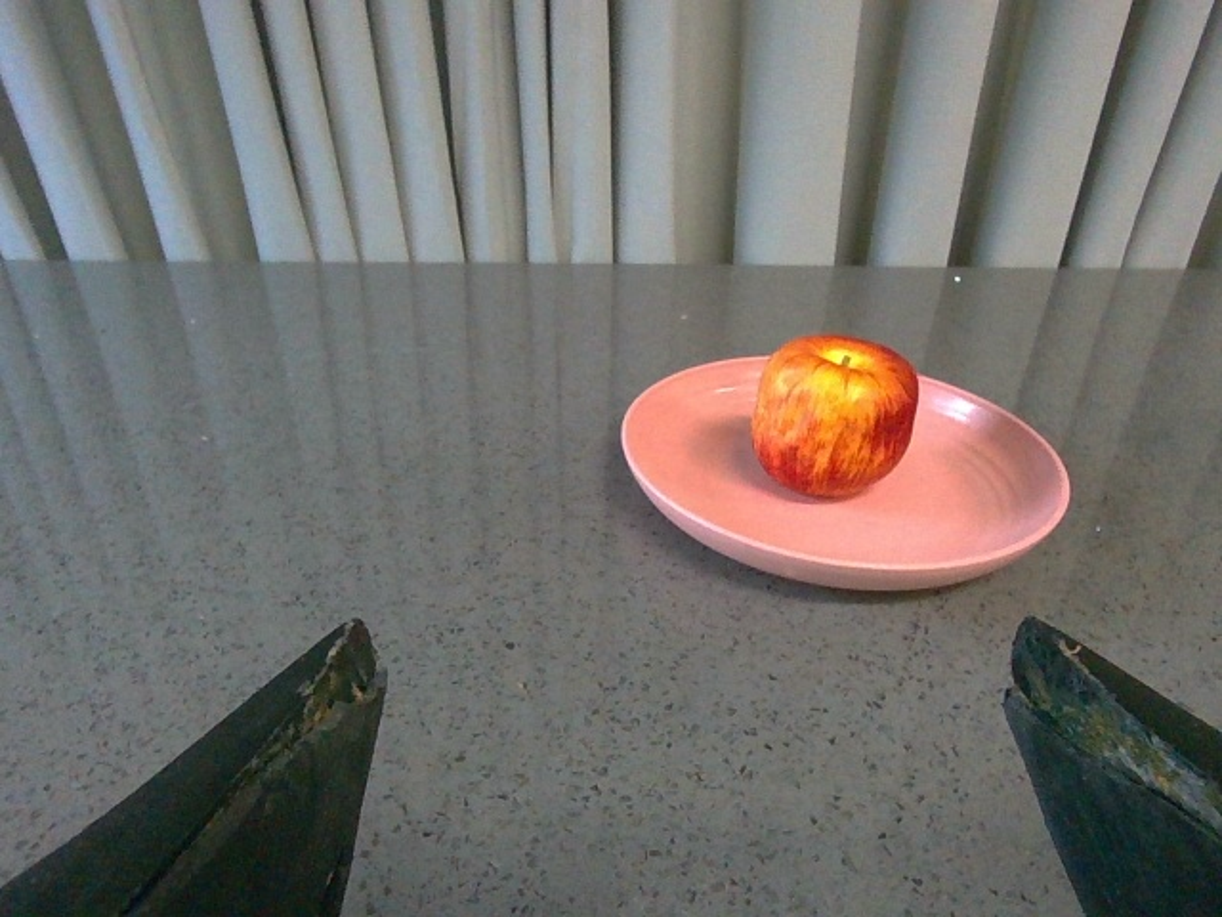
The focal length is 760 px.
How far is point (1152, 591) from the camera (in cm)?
29.5
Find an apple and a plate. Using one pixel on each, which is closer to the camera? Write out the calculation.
Apple: at (833, 419), depth ≈ 30.7 cm
Plate: at (978, 491), depth ≈ 34.6 cm
Depths: 30.7 < 34.6
Answer: apple
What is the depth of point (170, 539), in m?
0.32
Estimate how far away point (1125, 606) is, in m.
0.29
